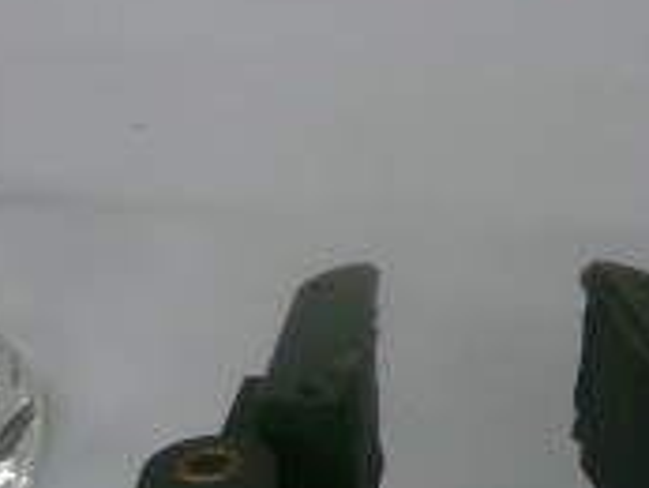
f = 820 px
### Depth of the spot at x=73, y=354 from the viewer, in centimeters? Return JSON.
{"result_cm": 21.7}

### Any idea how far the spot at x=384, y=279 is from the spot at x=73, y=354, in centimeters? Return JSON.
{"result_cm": 8.3}

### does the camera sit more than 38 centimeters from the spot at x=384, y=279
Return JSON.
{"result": false}

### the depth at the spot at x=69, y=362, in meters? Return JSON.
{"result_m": 0.215}

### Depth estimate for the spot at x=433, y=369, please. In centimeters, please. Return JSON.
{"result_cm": 18.3}

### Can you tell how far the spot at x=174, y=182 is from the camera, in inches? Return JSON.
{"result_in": 9.8}

